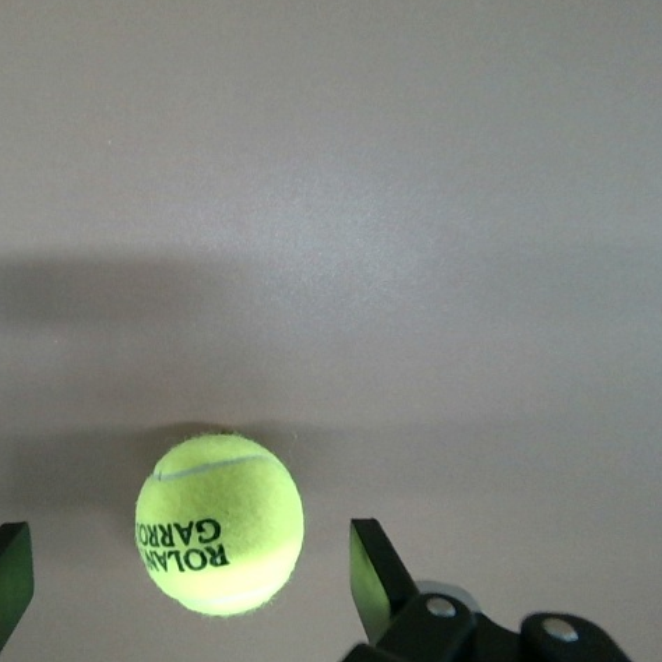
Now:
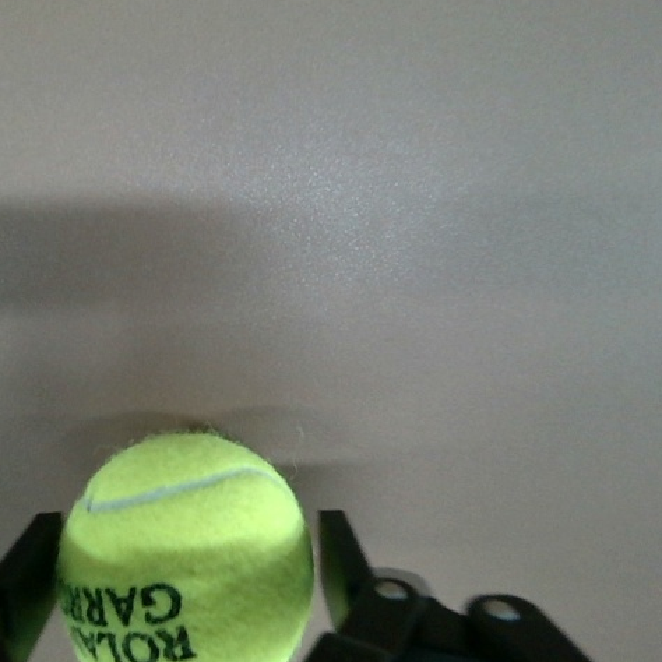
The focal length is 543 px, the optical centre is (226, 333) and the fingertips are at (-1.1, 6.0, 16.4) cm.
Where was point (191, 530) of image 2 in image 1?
[226, 487]
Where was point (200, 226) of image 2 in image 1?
[205, 272]
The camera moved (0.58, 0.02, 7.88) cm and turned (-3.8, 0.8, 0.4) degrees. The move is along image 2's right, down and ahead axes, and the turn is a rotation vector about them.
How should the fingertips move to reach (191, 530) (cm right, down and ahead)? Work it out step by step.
Same point in image 1: (226, 487)
Lens distortion: small
With the camera's turn undone = (226, 487) rotated by (3.8, -0.8, -0.4) degrees = (219, 449)
Shift in y = 449 − 530 = -81 px
Pixels from centre = 449 − 333 = 116 px
Depth = (focal length × move down − pixels from centre × move ahead) ÷ shift = (543 × 0.02 − 116 × 7.88) ÷ (-81) = (10.86 − 914.08) ÷ (-81) = -903.22 ÷ (-81) = 11.2 cm
Right of the camera = (x − centre x) × depth ÷ focal length = (191 − 226) × 11.2 ÷ 543 = -0.7 cm
Down from the camera = (y − centre y) × depth ÷ focal length = (530 − 333) × 11.2 ÷ 543 = 4.1 cm
Offset = (right, down, depth) − fingertips = (-0.7, 4.1, 11.2) − (-1.1, 6.0, 16.4) = (0.4, -1.9, -5.2) cm
If I closed now, would that point be between the fingertips? no
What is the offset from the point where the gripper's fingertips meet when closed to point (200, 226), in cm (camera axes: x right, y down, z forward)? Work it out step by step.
Same point in image 1: (205, 272)
Lens distortion: small
With the camera's turn undone = (205, 272) rotated by (3.8, -0.8, -0.4) degrees = (197, 235)
Shift in y = 235 − 226 = 9 px, too small to triangulate
Depth by eye ≈ 15.8 cm
Right of the camera = (x − centre x) × depth ÷ focal length = (200 − 226) × 15.8 ÷ 543 = -0.8 cm
Down from the camera = (y − centre y) × depth ÷ focal length = (226 − 333) × 15.8 ÷ 543 = -3.1 cm
Offset = (right, down, depth) − fingertips = (-0.8, -3.1, 15.8) − (-1.1, 6.0, 16.4) = (0.3, -9.1, -0.6) cm
If I closed now, would that point be between the fingertips? no
